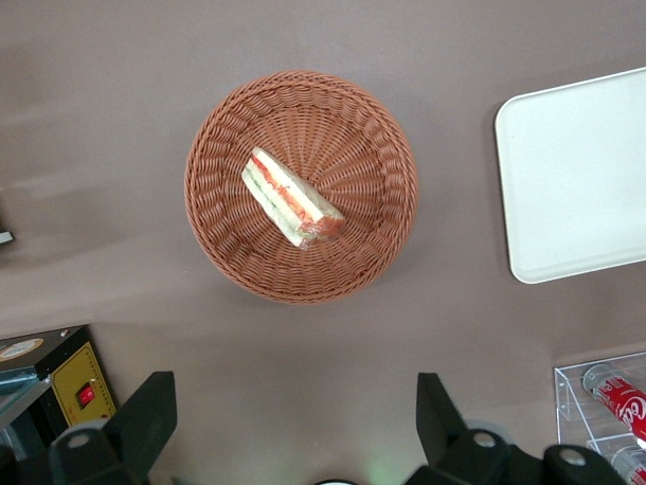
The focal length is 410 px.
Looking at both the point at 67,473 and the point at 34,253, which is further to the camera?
the point at 34,253

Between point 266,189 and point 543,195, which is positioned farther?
point 543,195

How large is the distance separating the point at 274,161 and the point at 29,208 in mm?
365

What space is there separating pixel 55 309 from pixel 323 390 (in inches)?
16.72

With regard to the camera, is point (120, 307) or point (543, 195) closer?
point (543, 195)

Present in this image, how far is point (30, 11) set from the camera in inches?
20.38

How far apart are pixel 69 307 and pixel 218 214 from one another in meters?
0.282

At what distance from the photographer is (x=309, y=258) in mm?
578

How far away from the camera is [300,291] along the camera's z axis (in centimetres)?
55.9

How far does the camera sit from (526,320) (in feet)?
2.024

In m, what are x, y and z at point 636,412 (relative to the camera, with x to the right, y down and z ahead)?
(0.408, 0.221, 0.522)

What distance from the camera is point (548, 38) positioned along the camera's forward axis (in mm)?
518

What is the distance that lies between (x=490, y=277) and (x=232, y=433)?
480 mm

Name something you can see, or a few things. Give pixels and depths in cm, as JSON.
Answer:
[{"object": "cream tray", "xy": [592, 178], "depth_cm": 56.1}, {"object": "sandwich", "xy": [289, 199], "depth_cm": 47.1}, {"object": "round reddish-brown basket", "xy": [215, 230], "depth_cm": 54.8}]

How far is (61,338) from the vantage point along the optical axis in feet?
1.889

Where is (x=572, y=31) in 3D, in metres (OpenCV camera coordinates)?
(0.317, -0.268, 0.515)

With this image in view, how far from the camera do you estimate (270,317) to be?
61.8cm

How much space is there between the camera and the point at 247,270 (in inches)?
21.96
